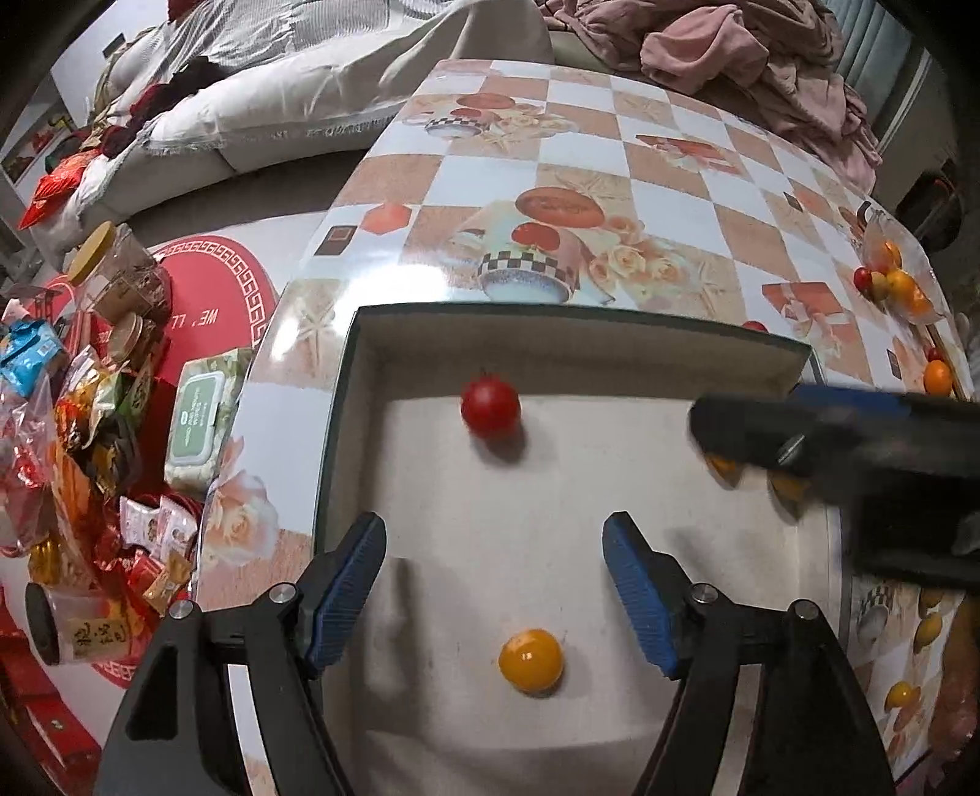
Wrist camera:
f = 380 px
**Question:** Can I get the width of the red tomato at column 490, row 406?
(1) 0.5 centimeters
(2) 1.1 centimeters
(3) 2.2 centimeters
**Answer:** 3

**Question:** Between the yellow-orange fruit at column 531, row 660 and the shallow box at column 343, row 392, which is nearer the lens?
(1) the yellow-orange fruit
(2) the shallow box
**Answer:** 1

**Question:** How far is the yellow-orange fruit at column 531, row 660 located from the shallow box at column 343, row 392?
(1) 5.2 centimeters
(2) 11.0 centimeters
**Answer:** 2

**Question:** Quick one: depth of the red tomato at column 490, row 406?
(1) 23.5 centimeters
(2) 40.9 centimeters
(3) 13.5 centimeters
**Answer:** 3

